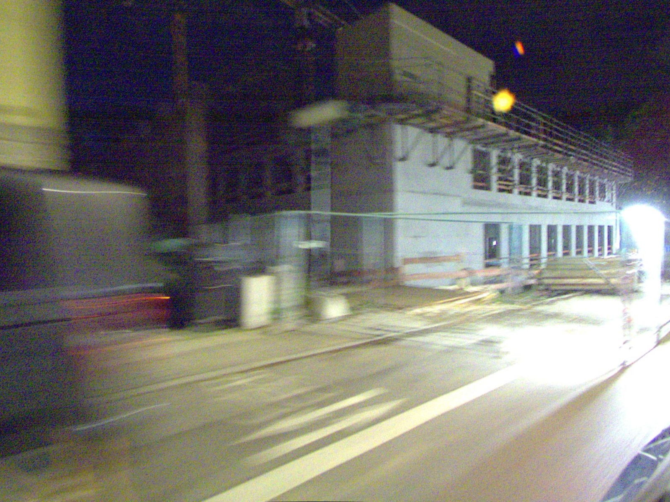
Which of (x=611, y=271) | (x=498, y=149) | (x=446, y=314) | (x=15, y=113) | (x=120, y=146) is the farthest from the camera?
(x=498, y=149)

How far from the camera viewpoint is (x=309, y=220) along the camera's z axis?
2293cm

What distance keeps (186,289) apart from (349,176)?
14735 mm

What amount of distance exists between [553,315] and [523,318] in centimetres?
99

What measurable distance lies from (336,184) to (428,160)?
4664mm

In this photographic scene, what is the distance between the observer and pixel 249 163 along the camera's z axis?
27.3 meters

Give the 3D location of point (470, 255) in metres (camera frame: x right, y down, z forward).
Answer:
(7.53, 0.22, 23.41)

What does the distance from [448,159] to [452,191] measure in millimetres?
1611

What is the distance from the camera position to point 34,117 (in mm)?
4850

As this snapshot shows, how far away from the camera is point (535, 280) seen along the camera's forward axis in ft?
51.9

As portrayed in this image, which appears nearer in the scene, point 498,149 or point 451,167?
point 451,167

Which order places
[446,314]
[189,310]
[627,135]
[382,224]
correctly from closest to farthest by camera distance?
[189,310] < [446,314] < [382,224] < [627,135]

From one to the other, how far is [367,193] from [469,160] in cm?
708

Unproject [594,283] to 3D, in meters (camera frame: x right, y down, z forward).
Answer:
(8.64, 1.05, 14.28)

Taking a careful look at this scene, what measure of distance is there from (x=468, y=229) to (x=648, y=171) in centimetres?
3829

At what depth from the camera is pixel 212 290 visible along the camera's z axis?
6.56 metres

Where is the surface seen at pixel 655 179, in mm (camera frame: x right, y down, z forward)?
(39733, -8518, 53163)

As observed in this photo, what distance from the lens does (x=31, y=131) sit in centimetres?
479

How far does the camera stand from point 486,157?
22667 millimetres

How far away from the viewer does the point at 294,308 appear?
796 cm

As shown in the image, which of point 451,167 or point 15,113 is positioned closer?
point 15,113

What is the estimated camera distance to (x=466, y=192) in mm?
22982

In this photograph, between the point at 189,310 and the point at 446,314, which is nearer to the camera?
the point at 189,310
